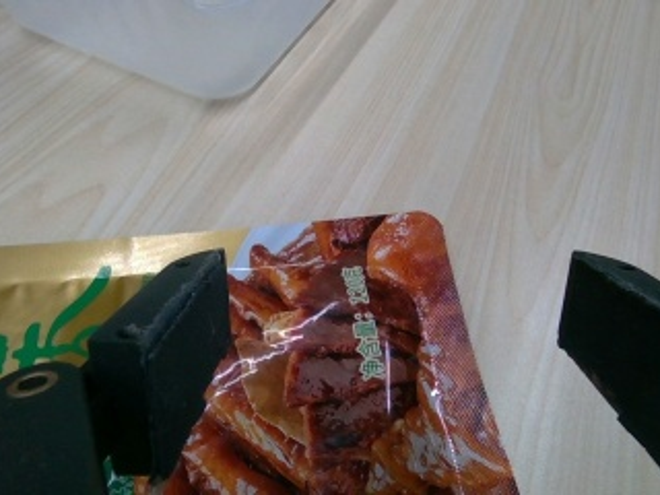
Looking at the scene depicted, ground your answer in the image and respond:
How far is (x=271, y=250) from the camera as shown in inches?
6.43

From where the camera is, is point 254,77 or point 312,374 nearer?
point 312,374

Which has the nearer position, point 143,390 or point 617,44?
point 143,390

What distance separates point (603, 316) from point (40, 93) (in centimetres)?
23.4

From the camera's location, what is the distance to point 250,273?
157 mm

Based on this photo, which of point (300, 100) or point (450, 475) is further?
point (300, 100)

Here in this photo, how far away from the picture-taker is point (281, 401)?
0.13 m

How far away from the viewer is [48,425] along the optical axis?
0.06 meters

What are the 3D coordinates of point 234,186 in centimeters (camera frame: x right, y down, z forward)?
(-3.9, -2.5, 18.4)

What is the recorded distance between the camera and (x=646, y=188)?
196 mm

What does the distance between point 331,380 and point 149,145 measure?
5.01 inches

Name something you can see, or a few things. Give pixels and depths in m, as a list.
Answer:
- pouch (333, 349): 0.140 m

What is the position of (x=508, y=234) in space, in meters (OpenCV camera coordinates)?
(0.073, -0.005, 0.178)

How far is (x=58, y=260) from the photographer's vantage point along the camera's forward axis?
0.521 ft

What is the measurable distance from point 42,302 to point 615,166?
24.0 cm

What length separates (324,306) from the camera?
0.15 m

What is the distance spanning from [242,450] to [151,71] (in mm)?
177

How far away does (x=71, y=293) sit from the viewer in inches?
5.98
